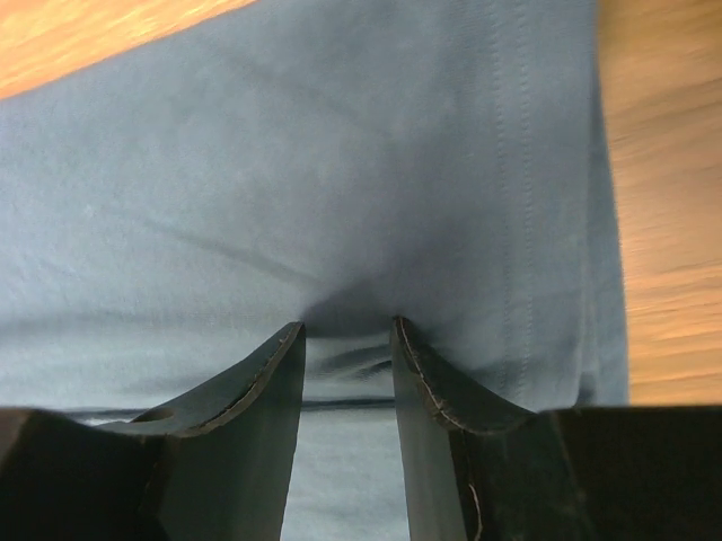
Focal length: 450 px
[INFO] lens-to-spot at pixel (501, 218) distance: 5.3in
[INFO] the spot at pixel (519, 127) or the spot at pixel (194, 325) nearer camera: the spot at pixel (519, 127)
[INFO] the spot at pixel (449, 476) depth (from camera): 2.1in
[INFO] the spot at pixel (170, 228) camera distance: 6.0in
[INFO] distance between the spot at pixel (183, 236) and the spot at pixel (501, 218): 4.1in
